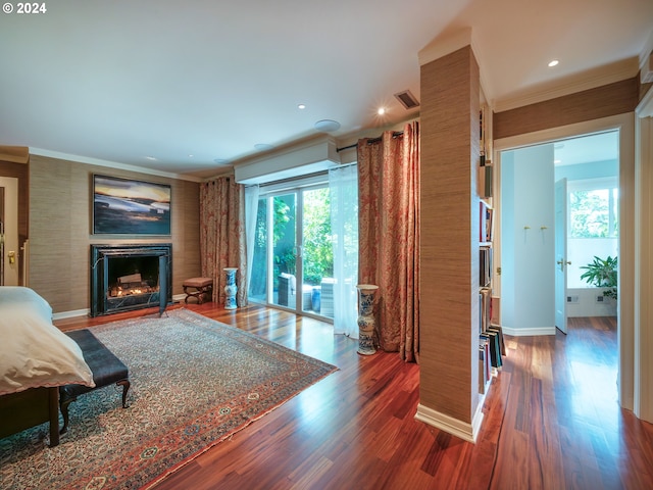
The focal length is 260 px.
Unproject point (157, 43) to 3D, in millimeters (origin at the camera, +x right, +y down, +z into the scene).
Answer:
(-1150, -1373, 1788)

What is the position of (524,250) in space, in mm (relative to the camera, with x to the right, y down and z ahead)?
(2672, 76, 3533)

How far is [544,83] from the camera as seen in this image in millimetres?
2180

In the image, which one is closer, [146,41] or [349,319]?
[146,41]

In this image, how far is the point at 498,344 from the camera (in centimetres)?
231

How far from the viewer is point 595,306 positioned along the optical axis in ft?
14.0

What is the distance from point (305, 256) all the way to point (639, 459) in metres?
3.64

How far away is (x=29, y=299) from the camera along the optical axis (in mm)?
2180

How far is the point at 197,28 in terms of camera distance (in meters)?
1.66

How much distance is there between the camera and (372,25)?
63.8 inches

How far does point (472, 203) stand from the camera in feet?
5.37

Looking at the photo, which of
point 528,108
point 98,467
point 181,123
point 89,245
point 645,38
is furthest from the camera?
point 89,245

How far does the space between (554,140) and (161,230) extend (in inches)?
236

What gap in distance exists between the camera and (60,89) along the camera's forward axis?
2.31 meters

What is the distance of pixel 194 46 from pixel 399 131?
6.79 feet

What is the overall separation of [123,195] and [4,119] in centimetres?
185

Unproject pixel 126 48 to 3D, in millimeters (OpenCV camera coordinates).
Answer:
(-1403, -1375, 1837)

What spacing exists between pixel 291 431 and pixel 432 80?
2515 millimetres

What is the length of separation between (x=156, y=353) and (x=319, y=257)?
2.34 m

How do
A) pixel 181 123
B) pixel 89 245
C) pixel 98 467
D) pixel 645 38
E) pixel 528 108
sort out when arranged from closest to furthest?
1. pixel 98 467
2. pixel 645 38
3. pixel 528 108
4. pixel 181 123
5. pixel 89 245

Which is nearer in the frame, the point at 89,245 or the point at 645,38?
the point at 645,38

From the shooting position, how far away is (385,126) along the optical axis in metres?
3.08

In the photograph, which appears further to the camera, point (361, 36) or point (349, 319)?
point (349, 319)
